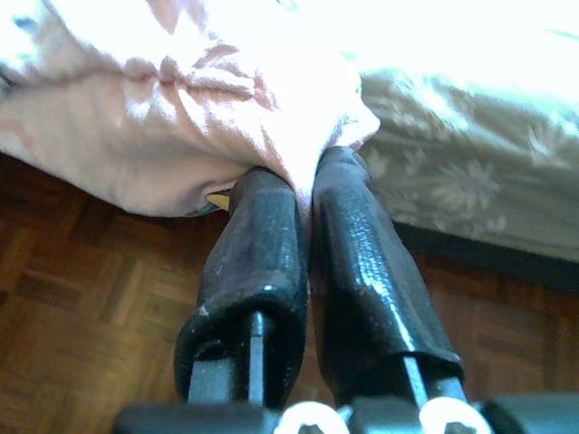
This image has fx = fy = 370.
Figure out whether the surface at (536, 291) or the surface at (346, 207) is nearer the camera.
the surface at (346, 207)
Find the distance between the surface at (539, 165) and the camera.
41.6cm
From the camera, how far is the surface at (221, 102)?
8.6cm
